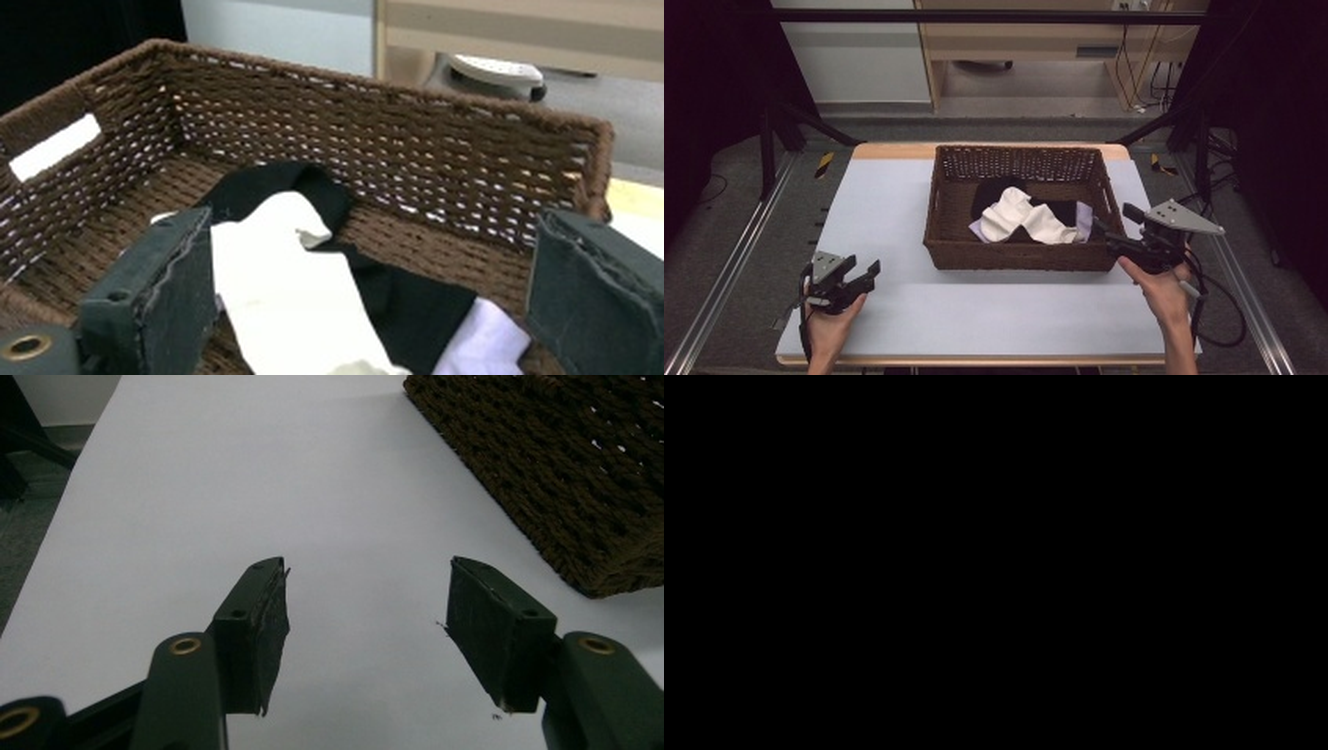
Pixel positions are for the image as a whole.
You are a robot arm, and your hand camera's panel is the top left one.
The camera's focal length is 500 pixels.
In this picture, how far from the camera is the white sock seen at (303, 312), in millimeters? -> about 298 millimeters
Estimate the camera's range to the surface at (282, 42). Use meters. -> about 1.679 meters
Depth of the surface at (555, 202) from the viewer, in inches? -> about 13.7 inches
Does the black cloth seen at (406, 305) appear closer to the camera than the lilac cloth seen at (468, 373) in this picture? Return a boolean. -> false
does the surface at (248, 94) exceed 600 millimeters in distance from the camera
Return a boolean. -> false
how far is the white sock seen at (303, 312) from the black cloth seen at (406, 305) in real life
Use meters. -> about 0.072 meters
